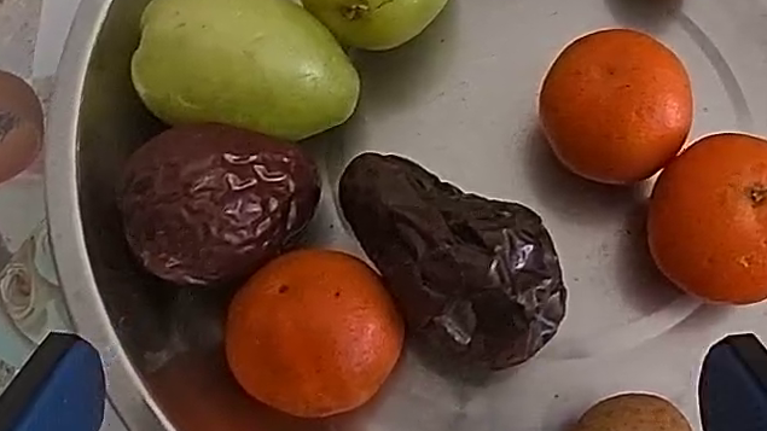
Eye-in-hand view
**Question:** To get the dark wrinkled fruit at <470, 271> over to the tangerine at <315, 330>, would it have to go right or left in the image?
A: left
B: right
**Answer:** A

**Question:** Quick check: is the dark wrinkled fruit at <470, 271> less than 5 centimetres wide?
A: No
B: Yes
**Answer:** B

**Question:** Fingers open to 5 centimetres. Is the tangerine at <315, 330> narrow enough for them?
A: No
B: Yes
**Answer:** B

